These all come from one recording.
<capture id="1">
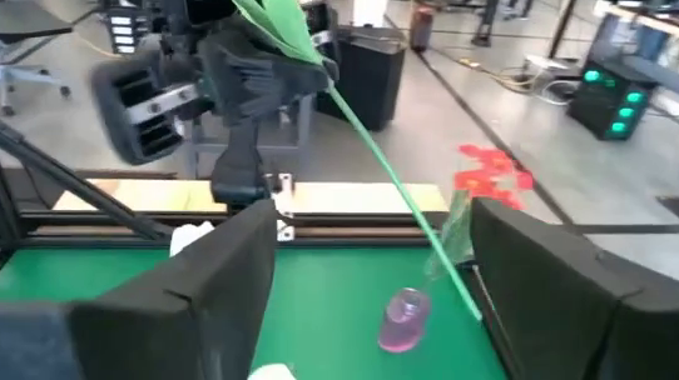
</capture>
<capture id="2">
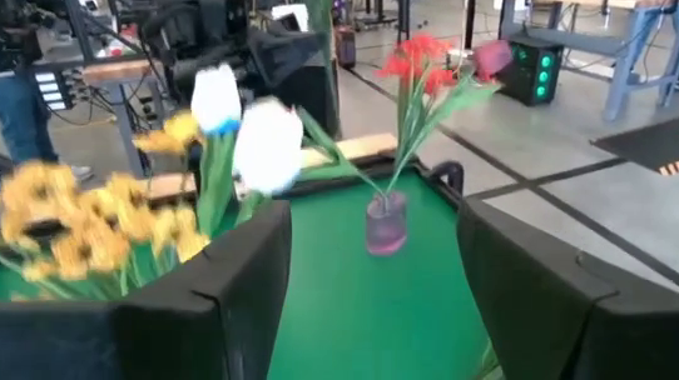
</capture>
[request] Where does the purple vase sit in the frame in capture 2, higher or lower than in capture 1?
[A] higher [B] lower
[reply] [A] higher
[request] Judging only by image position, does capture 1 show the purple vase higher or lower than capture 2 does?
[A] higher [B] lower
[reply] [B] lower
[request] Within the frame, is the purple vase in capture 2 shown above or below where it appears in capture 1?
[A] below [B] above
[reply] [B] above
